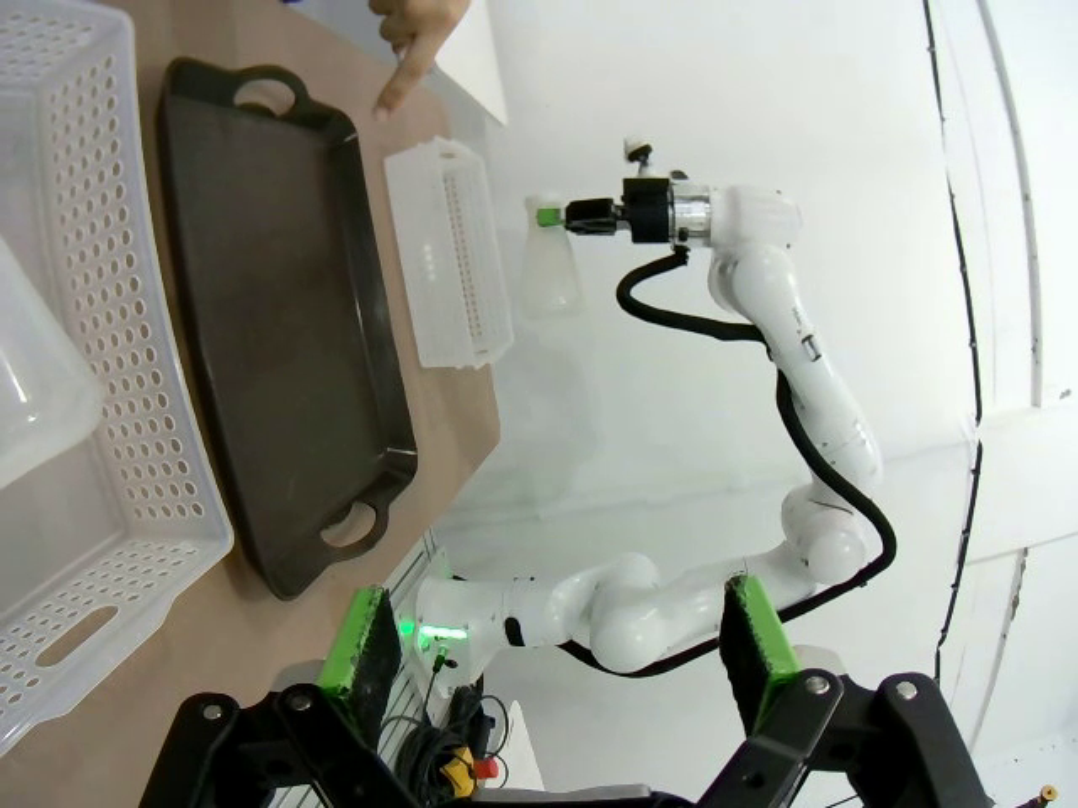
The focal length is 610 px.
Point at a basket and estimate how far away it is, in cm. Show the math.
Pixel: (440, 197)
Edge pixels: (429, 143), (470, 366)
Apparent size = √((470 − 429)² + (366 − 143)²) = 227 px
Actual size ≈ 27.7 cm
Distance = focal length × actual size ÷ apparent size = 610 × 27.7 ÷ 227 = 74.4 cm
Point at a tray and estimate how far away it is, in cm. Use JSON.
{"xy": [278, 270], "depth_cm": 46.8}
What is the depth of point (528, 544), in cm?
186.8
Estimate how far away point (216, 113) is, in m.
0.386
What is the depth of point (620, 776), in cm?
201.0
